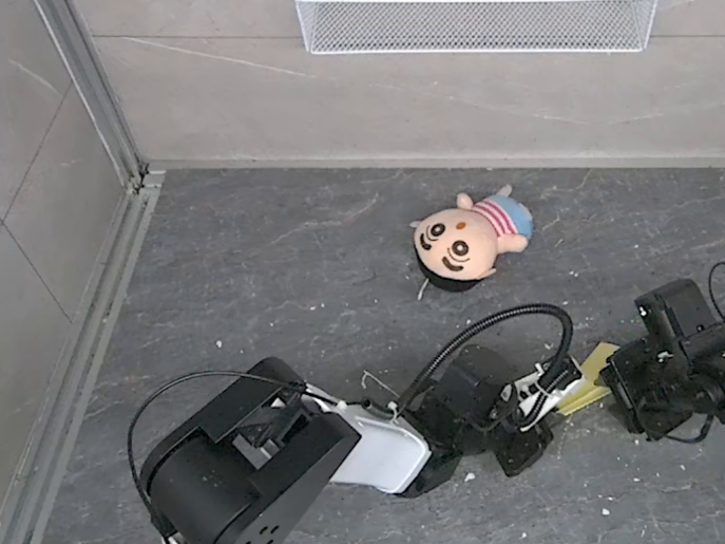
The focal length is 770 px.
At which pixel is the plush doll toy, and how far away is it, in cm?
(459, 246), 102.4 cm
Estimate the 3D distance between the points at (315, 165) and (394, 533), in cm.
61.0
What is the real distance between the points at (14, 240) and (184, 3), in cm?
38.0
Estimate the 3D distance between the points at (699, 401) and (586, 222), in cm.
49.9
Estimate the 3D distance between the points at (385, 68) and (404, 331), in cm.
38.9
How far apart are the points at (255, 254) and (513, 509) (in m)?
0.515
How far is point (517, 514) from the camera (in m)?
0.876
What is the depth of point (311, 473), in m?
0.512
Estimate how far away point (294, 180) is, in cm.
122.0
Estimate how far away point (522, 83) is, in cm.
116.7
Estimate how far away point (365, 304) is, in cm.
106.7
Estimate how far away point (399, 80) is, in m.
1.164
